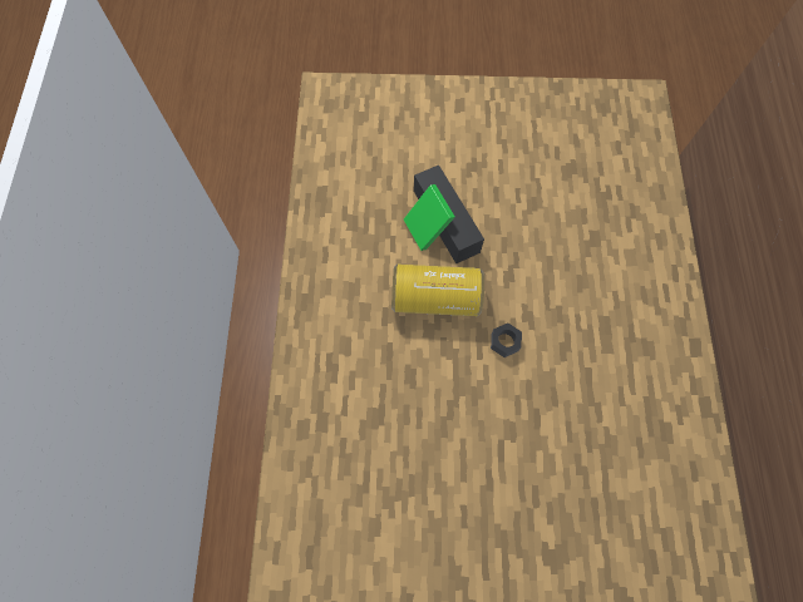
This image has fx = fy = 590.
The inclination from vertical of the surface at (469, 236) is 89°.
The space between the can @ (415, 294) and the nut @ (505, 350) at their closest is 2.7 centimetres.
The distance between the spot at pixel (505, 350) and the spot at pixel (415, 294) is 14.3 centimetres.
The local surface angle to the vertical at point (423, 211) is 33°.
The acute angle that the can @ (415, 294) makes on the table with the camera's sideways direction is 3°.
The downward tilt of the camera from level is 69°.
